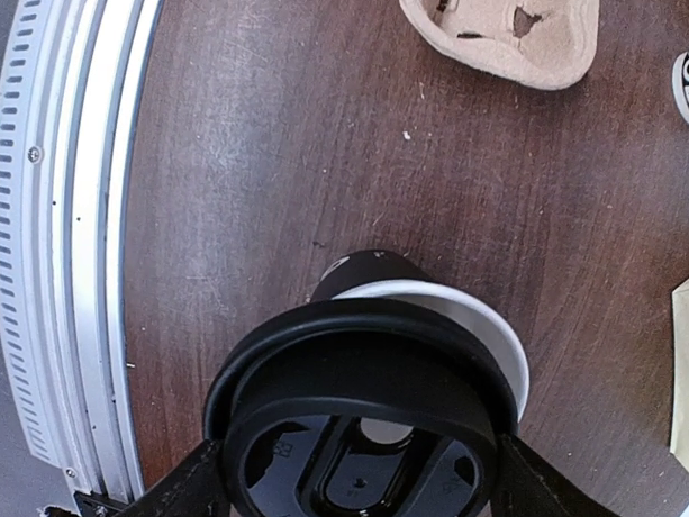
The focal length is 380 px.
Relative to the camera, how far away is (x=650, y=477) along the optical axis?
280 millimetres

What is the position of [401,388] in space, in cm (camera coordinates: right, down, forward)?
(1.1, 2.6, 7.2)

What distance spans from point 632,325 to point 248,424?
0.28 meters

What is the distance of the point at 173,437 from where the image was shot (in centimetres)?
24.2

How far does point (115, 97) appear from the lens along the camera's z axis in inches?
7.26

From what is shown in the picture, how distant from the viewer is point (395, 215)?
20.6 centimetres

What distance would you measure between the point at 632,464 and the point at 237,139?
1.479 feet

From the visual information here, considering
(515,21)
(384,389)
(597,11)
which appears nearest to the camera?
(384,389)

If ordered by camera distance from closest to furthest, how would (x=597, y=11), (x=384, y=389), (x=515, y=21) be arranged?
(x=384, y=389) < (x=597, y=11) < (x=515, y=21)

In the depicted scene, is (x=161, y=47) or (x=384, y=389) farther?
(x=161, y=47)

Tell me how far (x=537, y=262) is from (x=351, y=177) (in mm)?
125

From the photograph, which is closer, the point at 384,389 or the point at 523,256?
the point at 384,389

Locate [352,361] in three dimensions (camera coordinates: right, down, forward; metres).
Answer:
(0.002, 0.021, 0.077)

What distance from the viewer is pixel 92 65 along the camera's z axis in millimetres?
178

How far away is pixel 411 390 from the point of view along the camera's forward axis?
72 mm

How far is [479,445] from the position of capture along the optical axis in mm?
73

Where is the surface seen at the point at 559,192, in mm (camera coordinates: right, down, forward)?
(130, -40, 204)

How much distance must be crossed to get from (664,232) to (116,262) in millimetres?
379

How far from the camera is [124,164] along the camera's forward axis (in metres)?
0.20

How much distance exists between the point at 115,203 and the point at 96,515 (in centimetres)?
32.1

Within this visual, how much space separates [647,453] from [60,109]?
0.58 metres

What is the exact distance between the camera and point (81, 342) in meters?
0.22
